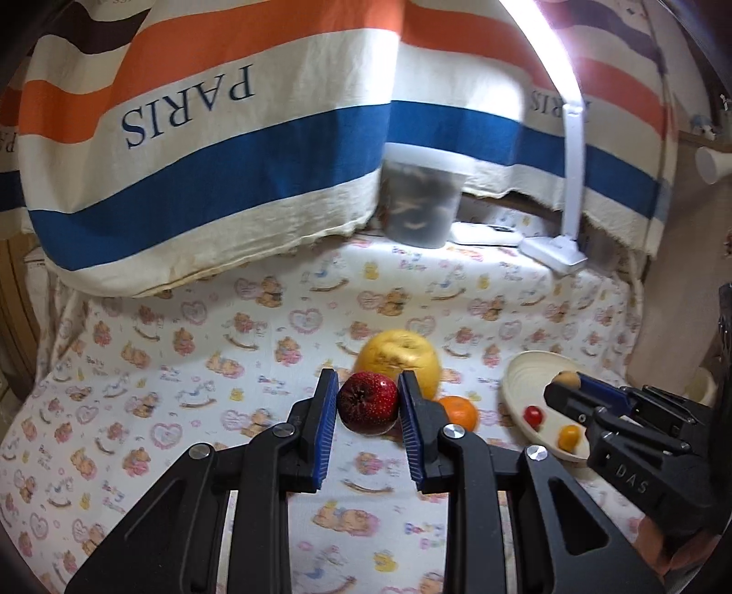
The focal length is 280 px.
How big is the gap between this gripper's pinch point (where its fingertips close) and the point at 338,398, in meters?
0.026

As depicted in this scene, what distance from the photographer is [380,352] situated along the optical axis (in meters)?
0.244

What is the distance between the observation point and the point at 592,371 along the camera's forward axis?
0.357 m

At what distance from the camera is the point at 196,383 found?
264mm

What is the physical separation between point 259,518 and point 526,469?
0.066 meters

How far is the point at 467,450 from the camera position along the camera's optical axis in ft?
0.212

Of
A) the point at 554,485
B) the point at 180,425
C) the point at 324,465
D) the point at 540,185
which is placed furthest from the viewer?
the point at 540,185

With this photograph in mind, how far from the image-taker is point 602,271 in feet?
1.146

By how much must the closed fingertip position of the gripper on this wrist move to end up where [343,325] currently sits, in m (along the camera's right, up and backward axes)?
(-0.023, 0.012, -0.183)

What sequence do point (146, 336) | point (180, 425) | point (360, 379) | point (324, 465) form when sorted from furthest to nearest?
point (146, 336) → point (180, 425) → point (360, 379) → point (324, 465)

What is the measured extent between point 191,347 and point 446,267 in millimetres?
308

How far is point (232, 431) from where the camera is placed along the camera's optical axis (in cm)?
22.3

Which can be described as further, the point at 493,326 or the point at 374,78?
the point at 493,326

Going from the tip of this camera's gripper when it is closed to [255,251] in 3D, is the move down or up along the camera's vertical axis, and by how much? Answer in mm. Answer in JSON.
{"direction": "up", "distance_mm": 80}

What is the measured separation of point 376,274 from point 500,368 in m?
0.221

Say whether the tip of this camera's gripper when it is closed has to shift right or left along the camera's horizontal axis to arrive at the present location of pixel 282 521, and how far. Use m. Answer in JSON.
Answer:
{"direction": "left", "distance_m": 0.017}

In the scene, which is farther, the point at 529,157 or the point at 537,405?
the point at 529,157

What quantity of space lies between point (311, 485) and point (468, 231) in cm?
33.7

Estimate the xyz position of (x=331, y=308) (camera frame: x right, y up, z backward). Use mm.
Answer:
(-36, -4, -301)

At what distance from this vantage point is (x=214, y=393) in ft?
0.846

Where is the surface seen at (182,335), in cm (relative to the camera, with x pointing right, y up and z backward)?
(-21.7, -3.6, -28.3)

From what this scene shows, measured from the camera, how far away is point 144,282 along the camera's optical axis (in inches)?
7.67

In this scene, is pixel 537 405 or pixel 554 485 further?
pixel 537 405

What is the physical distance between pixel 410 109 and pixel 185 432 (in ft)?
1.394

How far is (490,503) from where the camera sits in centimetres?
4.6

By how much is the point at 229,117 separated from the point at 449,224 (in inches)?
9.76

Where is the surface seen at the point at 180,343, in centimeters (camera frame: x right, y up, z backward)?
(-22.1, -4.7, -28.4)
